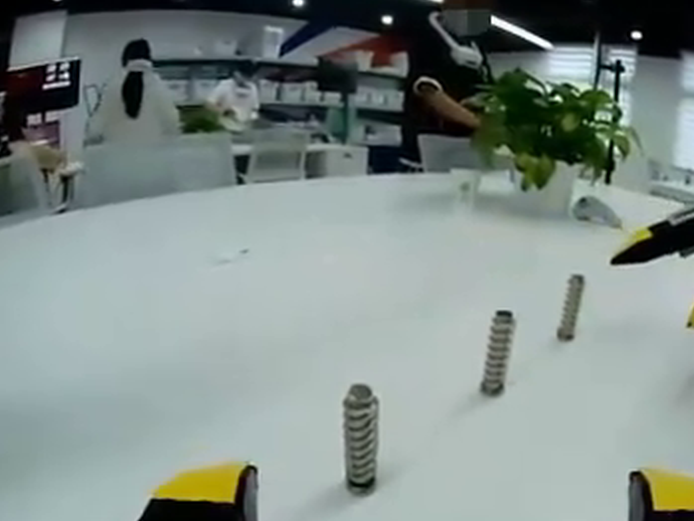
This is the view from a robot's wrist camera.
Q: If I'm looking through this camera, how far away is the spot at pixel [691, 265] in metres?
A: The distance between the lens and the spot at pixel [691, 265] is 0.529 meters.
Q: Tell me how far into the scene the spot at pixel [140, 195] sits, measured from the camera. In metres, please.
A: The camera sees the spot at pixel [140, 195] at a depth of 1.106 meters.
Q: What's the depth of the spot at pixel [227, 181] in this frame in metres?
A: From where the picture was taken, the spot at pixel [227, 181] is about 1.223 meters away.
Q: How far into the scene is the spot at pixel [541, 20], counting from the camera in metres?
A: The camera is separated from the spot at pixel [541, 20] by 4.162 meters.
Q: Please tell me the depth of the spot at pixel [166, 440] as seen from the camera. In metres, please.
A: From the lens, the spot at pixel [166, 440] is about 0.215 meters away.
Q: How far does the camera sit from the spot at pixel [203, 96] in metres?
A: Along the camera's viewing axis, the spot at pixel [203, 96] is 4.400 meters out.
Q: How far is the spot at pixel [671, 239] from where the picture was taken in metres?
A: Along the camera's viewing axis, the spot at pixel [671, 239] is 0.281 meters out.
